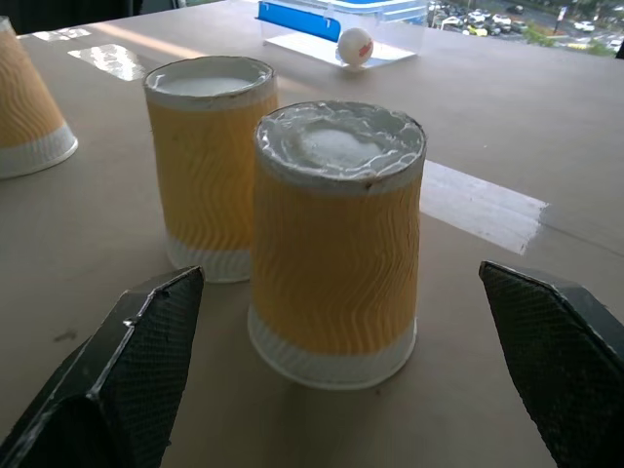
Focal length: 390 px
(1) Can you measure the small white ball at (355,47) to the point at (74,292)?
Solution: 357 mm
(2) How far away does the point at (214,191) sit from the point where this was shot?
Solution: 160 mm
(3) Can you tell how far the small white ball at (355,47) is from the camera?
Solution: 404 mm
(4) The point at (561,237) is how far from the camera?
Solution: 205 mm
